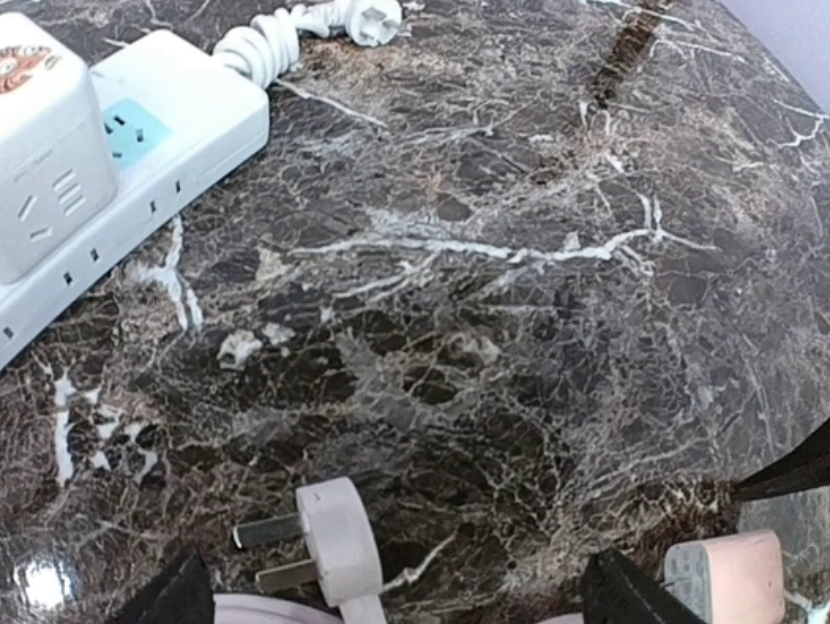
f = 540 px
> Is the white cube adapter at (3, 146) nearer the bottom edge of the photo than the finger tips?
no
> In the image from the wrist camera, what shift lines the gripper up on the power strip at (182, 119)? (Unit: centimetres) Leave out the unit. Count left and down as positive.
[8.6, -7.3]
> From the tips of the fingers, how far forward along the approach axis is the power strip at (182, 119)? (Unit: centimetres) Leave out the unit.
14.2
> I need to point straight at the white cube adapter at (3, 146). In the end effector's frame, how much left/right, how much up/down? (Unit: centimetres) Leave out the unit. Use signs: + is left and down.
[10.2, -7.8]
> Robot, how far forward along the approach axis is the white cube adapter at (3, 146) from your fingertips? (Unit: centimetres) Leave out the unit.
5.3
